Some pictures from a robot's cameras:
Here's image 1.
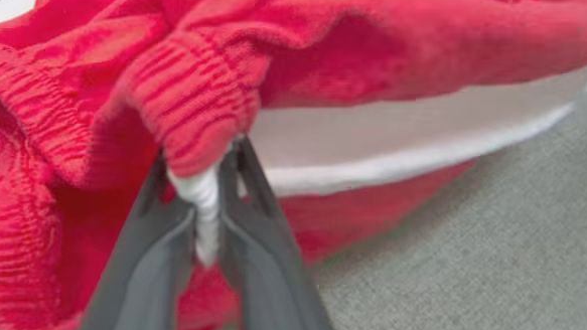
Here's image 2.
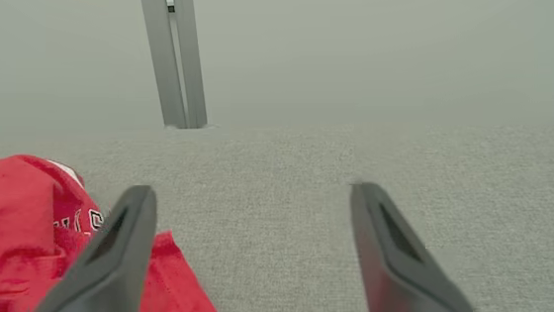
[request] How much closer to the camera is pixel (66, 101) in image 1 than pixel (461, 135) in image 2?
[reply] 0.312 m
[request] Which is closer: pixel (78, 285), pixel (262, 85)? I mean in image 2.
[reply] Pixel (78, 285)
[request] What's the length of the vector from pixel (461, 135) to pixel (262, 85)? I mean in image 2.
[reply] 0.393 m
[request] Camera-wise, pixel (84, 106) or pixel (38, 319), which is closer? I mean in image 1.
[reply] Pixel (38, 319)
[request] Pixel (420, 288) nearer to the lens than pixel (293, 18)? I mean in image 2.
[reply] Yep
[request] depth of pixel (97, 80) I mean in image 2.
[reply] 0.800 m
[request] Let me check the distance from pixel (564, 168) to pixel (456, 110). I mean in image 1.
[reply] 0.119 m
